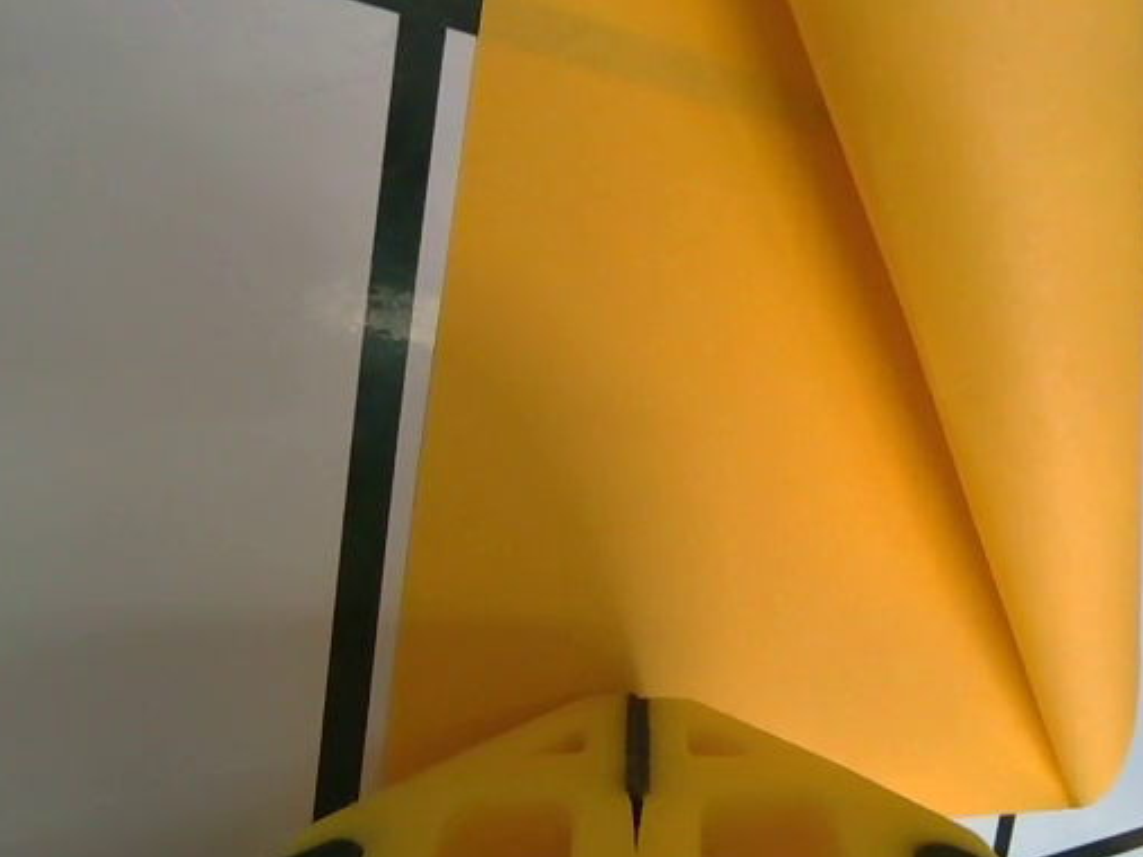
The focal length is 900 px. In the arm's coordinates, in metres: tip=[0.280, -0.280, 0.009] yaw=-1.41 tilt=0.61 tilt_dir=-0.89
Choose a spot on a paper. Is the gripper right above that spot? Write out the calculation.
Paper: pixel (765, 321)
Going straight down, the gripper lands at: (626, 732)
Gap right in the picture ≈ 0.017 m
Gap up in the picture ≈ 0.043 m
Picture right, in the arm's axes = (cos(yaw), sin(yaw)) = (cos(-1.41), sin(-1.41)) = (0.160, -0.987)
Picture up, in the arm's axes = (-sin(yaw), cos(yaw)) = (0.987, 0.160)
Move = gap right × picture right + gap up × picture up = 0.017 × (0.160, -0.987) + 0.043 × (0.987, 0.160) = (0.045, -0.010) m
New position = tip + move = (0.280, -0.280) + (0.045, -0.010) = (0.325, -0.290) m
Distance to move = √(0.045² + (-0.010)²) = 0.046 m
Lined up (within 0.02 m)? 0.046 ≥ 0.02, so no
